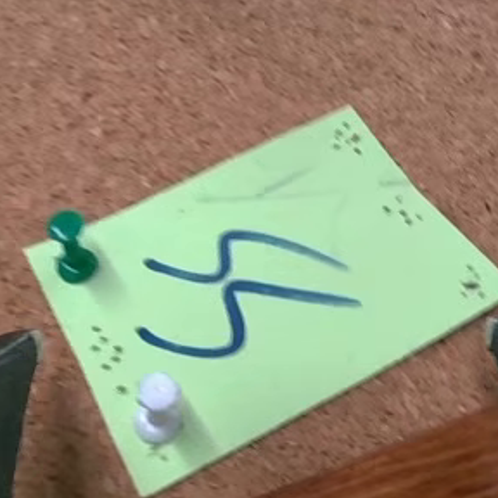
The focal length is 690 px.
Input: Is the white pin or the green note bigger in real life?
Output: the green note
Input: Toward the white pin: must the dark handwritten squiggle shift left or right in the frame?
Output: left
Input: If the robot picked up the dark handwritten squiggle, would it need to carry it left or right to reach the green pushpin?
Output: left
